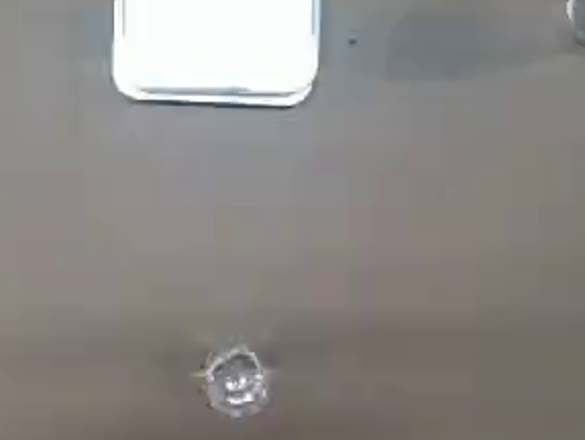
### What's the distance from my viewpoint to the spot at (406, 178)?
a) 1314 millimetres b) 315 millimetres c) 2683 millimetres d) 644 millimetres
d)

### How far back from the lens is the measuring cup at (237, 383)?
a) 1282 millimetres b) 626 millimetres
b)

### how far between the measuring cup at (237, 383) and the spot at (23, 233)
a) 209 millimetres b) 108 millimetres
a)

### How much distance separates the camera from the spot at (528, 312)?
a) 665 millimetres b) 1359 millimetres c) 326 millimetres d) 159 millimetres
a)

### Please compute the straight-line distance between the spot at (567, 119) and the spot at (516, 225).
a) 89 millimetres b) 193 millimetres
a)

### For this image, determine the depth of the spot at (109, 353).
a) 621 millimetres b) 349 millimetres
a)

